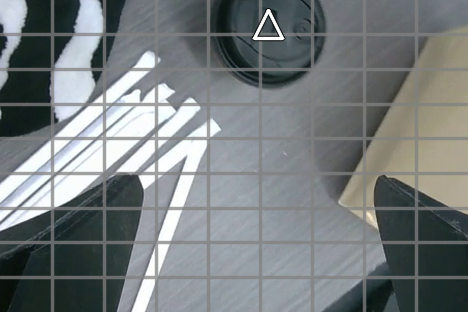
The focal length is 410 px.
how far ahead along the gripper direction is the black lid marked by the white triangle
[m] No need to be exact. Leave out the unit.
0.16
